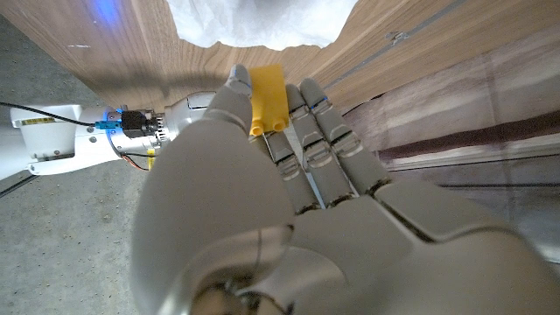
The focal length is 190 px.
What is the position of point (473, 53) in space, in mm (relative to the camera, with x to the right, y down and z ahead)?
(418, -211, 411)

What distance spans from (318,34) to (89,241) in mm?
851

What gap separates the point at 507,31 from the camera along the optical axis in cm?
33.9

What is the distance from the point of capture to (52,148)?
10.30 inches

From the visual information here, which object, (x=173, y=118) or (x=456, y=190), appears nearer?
(x=173, y=118)

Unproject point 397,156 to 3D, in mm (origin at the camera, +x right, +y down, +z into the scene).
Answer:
(379, -18, 605)

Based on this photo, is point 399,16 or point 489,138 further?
point 489,138

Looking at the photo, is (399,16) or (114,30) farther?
(399,16)

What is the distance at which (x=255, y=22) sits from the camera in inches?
8.89

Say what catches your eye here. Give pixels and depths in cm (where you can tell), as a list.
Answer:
- tissue sheet [263,21]: 22.6 cm
- yellow block [268,99]

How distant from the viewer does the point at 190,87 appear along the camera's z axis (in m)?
0.373

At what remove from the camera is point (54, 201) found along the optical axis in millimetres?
596

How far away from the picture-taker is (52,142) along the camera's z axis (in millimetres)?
260

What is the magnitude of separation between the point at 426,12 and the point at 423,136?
36.5cm

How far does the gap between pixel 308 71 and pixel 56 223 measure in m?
0.838

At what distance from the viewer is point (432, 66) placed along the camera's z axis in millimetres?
451

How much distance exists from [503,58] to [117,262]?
1.144 metres

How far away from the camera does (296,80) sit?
414 mm
